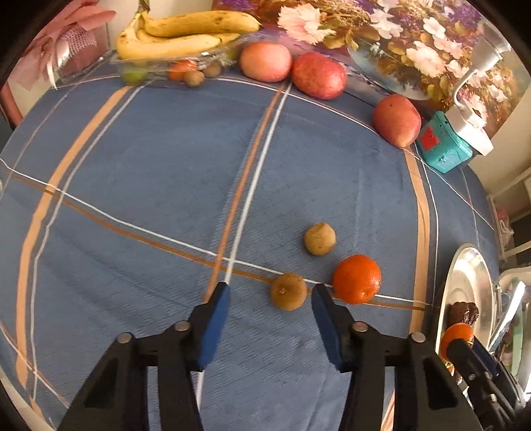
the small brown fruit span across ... 2.6 centimeters.
